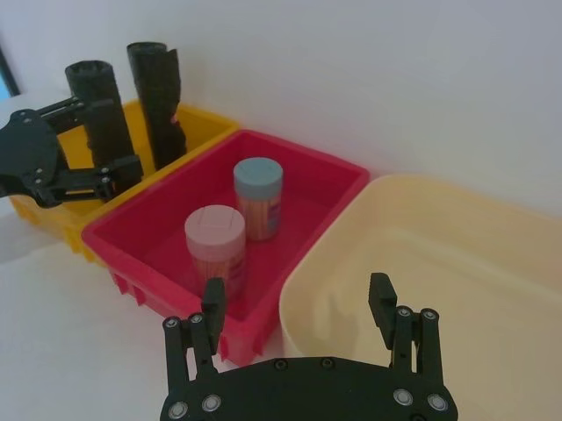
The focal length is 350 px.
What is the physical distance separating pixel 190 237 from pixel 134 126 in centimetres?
28.6

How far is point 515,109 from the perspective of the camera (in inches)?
11.05

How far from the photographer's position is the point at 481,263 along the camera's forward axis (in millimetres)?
356

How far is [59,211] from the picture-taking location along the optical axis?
1.053 ft

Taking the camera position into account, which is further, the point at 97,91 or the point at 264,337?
the point at 97,91

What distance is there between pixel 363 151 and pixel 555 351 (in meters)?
0.249

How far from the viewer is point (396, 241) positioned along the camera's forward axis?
387 millimetres

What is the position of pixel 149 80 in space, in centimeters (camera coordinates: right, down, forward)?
(-14.2, -14.5, 38.1)

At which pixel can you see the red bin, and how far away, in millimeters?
(269, 274), 352 millimeters

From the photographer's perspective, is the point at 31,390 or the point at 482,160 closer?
the point at 31,390

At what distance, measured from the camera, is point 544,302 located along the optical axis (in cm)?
31.4

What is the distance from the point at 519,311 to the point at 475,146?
156 mm

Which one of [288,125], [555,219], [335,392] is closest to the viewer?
[335,392]

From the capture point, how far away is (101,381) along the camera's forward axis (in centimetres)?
27.4

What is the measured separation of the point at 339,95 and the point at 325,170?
8.4 centimetres

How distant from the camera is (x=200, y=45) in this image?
0.429m

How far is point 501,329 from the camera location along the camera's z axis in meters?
0.302

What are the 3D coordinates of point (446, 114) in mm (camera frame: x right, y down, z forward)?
(153, -88, 312)
